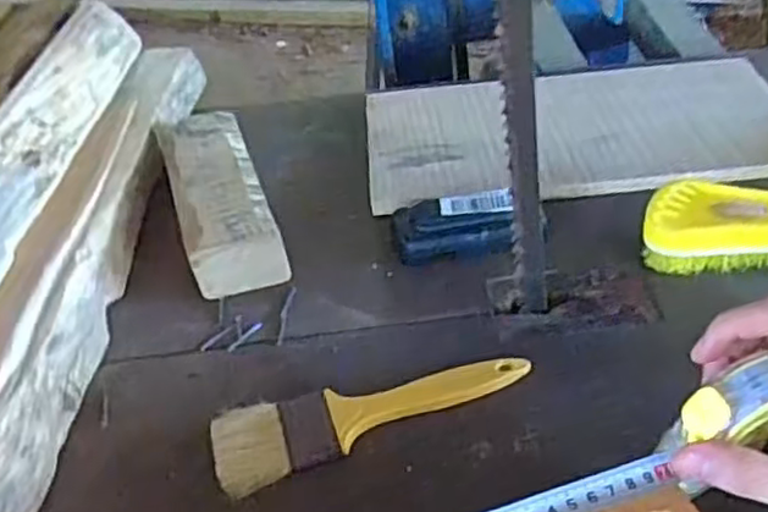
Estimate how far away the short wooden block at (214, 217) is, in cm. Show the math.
Edge pixels: (197, 114), (247, 292)
True size ≈ 13.5 cm
Apparent size = √((247 - 197)² + (292 - 114)²) = 185 px
Focal length ≈ 800 px
Distance = focal length × true size / apparent size = 800 × 13.5 / 185 = 58.4 cm
